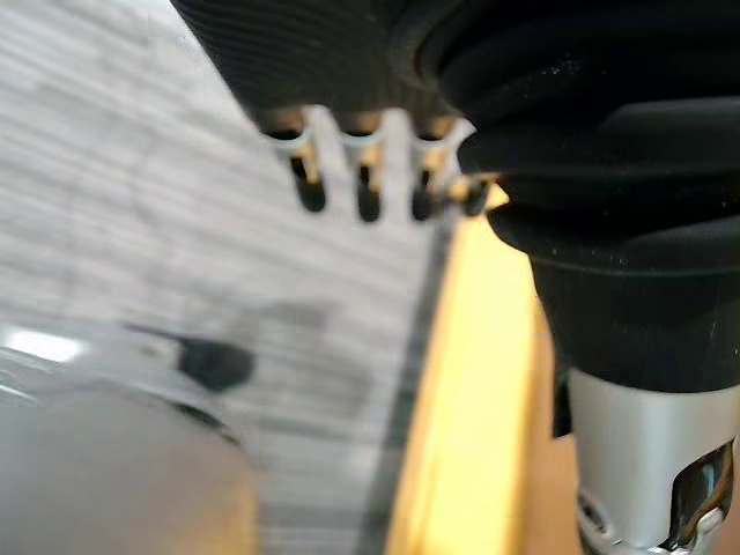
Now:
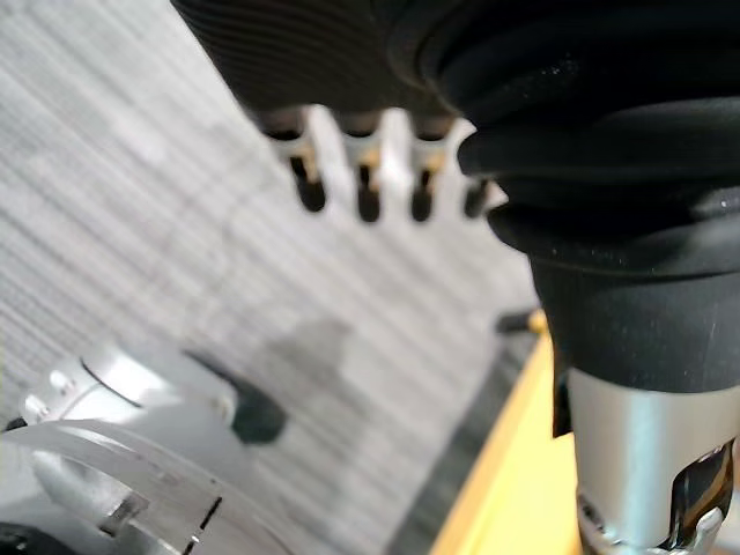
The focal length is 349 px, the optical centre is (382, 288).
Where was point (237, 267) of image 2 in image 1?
[141, 236]
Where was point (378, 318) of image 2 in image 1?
[310, 241]
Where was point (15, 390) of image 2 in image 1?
out of view
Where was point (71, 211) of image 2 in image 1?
out of view
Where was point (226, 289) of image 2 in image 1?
[139, 262]
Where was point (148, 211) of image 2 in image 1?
[13, 207]
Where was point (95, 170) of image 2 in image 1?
out of view
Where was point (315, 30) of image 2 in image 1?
on the gripper
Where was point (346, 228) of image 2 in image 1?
[242, 160]
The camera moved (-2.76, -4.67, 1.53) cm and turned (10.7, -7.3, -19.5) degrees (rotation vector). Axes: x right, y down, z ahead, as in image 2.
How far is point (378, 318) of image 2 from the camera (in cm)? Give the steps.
Same point in image 1: (310, 241)
Lens distortion: small
With the camera's turn undone = (310, 241) rotated by (-10.7, 7.3, 19.5) degrees = (364, 292)
Parallax in y = 292 - 318 = -26 px
Pixels from centre = 292 - 288 = 4 px
Depth = (focal length · move down - pixels from centre · move ahead) / parallax = (349 · (-4.67) - 4 · 1.53) / (-26) = (-1629.83 - 6.12) / (-26) = -1635.95 / (-26) = 62.9 cm
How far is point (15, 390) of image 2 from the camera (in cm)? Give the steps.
Same point in image 1: out of view, so can't triangulate
Depth ≈ 42.3 cm
